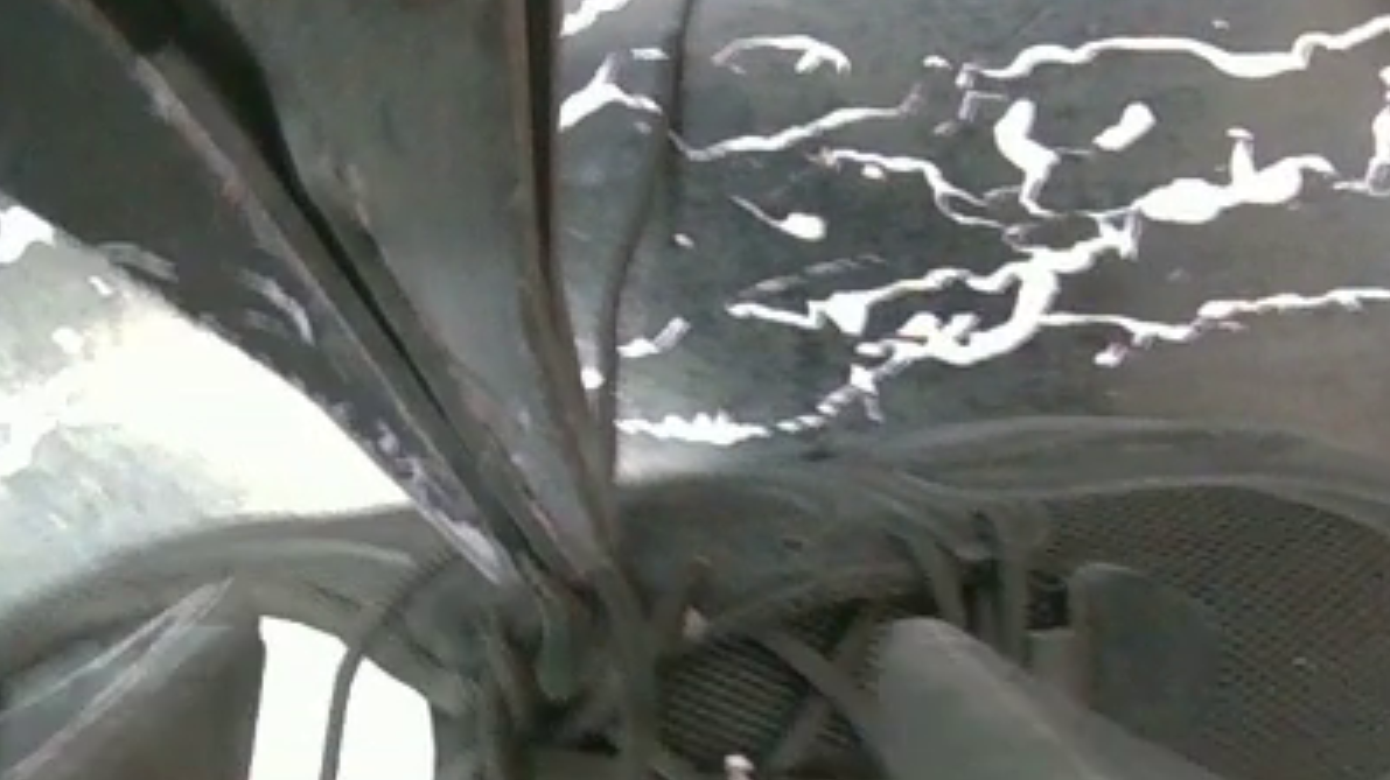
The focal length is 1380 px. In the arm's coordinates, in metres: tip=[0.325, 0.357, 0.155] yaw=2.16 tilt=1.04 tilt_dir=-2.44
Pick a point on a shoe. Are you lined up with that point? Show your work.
Shoe: pixel (1276, 606)
Going straight down, the gripper lands at: (624, 659)
Gap right in the image: about 0.091 m
Gap up in the image: about 0.007 m
Image right, in the arm's axes = (cos(yaw), sin(yaw)) = (cos(2.16), sin(2.16)) = (-0.556, 0.831)
Image up, in the arm's axes = (-sin(yaw), cos(yaw)) = (-0.831, -0.556)
Move = gap right * image right + gap up * image up = 0.091 * (-0.556, 0.831) + 0.007 * (-0.831, -0.556) = (-0.056, 0.072) m
New position = tip + move = (0.325, 0.357) + (-0.056, 0.072) = (0.269, 0.429) m
Distance to move = sqrt((-0.056)^2 + 0.072^2) = 0.091 m
Lined up (within 0.02 m)? 0.091 >= 0.02, so no
